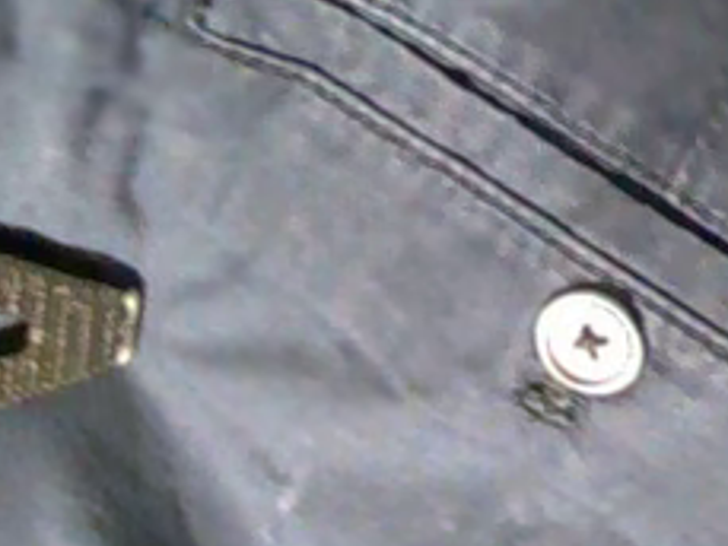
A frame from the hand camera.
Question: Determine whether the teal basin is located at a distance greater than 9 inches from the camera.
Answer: There isn't a teal basin in this view.

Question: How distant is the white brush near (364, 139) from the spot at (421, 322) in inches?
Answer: I can't answer that: there isn't a white brush in the photo.

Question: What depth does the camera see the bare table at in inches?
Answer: I can't spot any bare table.

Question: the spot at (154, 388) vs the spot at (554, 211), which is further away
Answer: the spot at (154, 388)

